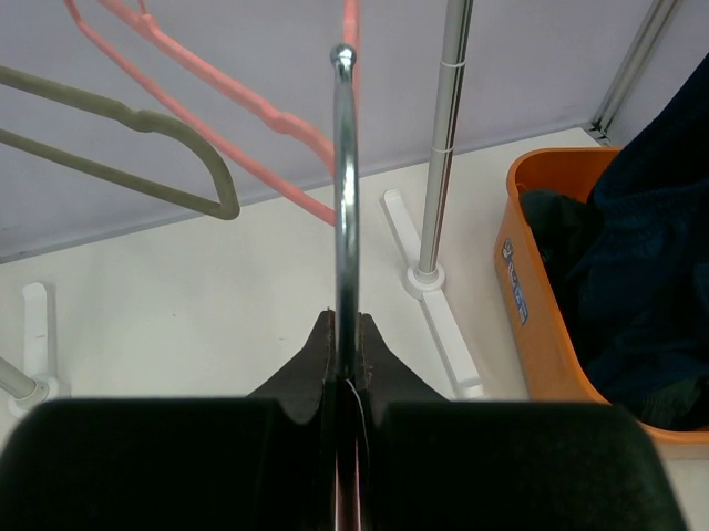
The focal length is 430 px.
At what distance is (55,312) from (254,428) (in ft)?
2.382

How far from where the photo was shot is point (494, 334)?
23.51 inches

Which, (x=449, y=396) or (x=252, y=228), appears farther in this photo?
(x=252, y=228)

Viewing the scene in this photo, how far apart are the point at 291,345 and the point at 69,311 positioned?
0.333m

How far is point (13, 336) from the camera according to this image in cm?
59.2

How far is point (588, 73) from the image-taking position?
2.686 ft

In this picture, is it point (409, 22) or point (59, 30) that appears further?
point (409, 22)

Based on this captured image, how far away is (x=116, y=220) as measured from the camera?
716 mm

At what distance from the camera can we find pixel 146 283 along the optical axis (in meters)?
0.649

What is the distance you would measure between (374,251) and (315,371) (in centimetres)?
59.5

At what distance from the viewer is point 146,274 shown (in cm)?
65.9

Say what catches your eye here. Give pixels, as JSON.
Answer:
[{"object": "metal hanger hook", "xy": [343, 166]}]

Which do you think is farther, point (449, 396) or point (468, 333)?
point (468, 333)

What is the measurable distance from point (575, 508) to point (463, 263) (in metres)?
0.660

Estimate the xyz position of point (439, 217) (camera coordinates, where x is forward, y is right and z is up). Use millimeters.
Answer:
(519, 100, 63)

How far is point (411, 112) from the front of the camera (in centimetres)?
74.9

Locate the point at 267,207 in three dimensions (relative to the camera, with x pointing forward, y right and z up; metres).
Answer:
(0.746, -0.153, 0.107)

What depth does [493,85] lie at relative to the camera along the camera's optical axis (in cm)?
76.2
